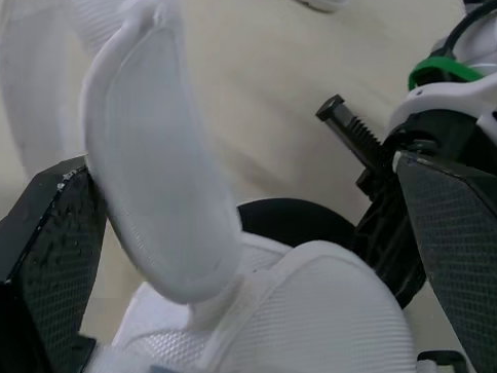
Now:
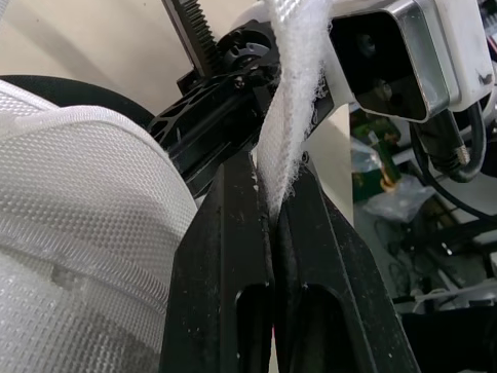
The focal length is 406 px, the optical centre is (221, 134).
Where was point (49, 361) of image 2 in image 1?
out of view
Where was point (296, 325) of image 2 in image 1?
on the gripper
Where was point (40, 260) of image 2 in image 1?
out of view
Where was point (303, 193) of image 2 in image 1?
on the gripper
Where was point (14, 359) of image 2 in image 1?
out of view
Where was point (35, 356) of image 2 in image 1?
out of view
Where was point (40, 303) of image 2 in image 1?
out of view
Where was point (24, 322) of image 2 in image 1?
out of view
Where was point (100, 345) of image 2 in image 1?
out of view
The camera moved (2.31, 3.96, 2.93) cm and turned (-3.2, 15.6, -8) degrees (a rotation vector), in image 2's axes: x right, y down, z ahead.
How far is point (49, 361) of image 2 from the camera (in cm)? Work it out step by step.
Match in image 1: out of view, so can't triangulate
Estimated depth: about 7.1 cm
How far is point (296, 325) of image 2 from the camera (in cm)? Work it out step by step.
Match in image 1: it moves with the camera, so can't triangulate
Estimated depth: about 6.0 cm
